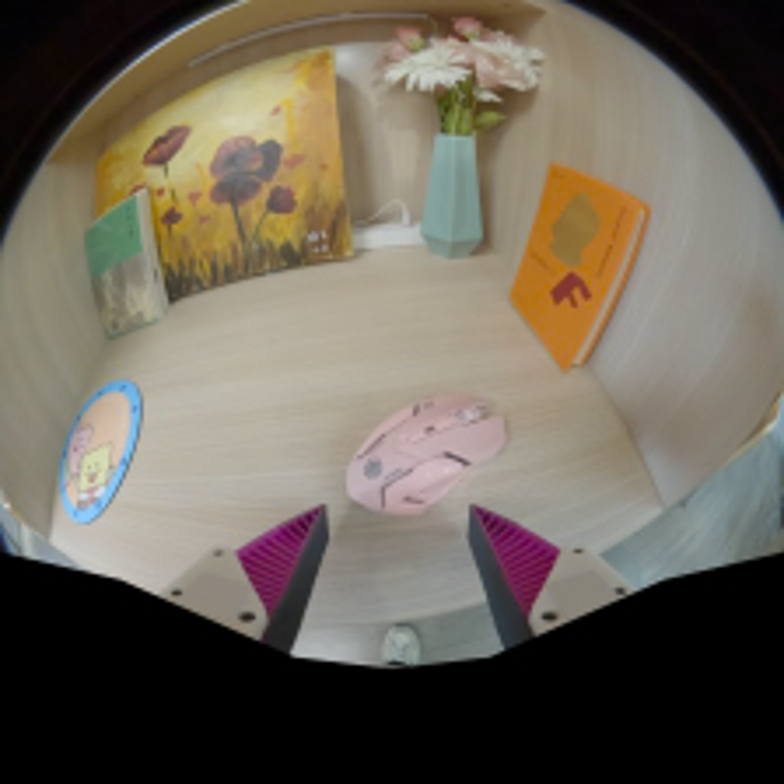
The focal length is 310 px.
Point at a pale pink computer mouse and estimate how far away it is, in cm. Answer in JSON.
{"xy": [428, 449], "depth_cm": 18.9}
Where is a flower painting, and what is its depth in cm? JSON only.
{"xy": [232, 169], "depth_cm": 30.9}
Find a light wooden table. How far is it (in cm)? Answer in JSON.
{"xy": [281, 386], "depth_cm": 28.0}
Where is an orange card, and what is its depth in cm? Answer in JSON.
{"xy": [575, 260], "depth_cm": 22.8}
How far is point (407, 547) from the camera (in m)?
0.18
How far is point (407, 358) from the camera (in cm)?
29.7
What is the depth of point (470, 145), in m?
0.30
